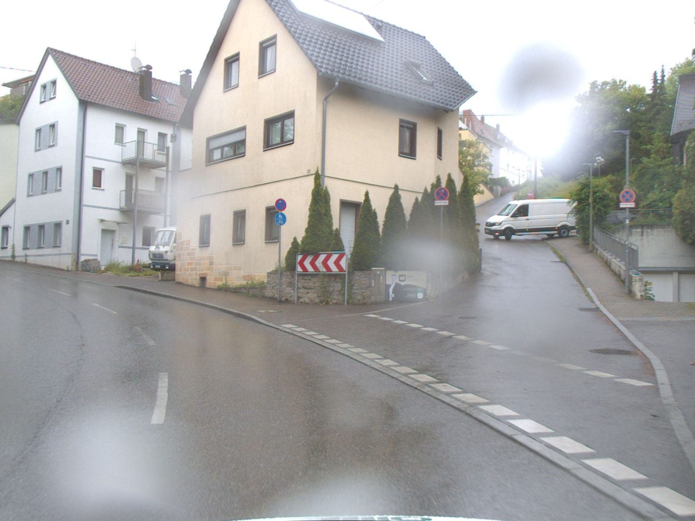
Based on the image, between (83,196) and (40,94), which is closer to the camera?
(83,196)

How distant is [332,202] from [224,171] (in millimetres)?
6131

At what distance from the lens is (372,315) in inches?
678

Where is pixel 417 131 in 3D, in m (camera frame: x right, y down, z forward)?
(2.66, -4.67, 26.63)

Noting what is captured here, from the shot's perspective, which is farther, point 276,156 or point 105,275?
point 105,275

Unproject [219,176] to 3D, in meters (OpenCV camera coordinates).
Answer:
(-5.16, -3.24, 28.17)

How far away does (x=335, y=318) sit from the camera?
1696cm

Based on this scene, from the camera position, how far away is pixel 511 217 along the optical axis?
141ft

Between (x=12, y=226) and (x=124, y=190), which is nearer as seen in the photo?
(x=124, y=190)

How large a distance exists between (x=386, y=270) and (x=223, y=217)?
9616mm

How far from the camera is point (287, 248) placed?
80.2 feet

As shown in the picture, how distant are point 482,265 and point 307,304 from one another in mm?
8465

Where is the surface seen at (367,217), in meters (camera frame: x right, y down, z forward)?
(0.60, -1.22, 21.03)

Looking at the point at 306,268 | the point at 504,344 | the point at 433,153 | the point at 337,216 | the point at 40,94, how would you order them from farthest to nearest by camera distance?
the point at 40,94, the point at 433,153, the point at 337,216, the point at 306,268, the point at 504,344

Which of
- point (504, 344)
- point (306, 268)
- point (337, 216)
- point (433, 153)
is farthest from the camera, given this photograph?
point (433, 153)

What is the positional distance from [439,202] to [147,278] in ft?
56.5

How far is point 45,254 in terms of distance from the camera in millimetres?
39501

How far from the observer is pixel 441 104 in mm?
26335

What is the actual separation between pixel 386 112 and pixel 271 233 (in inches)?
233

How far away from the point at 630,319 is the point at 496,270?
37.6 feet

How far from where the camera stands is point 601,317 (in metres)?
16.5

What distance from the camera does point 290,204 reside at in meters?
24.4

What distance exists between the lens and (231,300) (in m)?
22.1
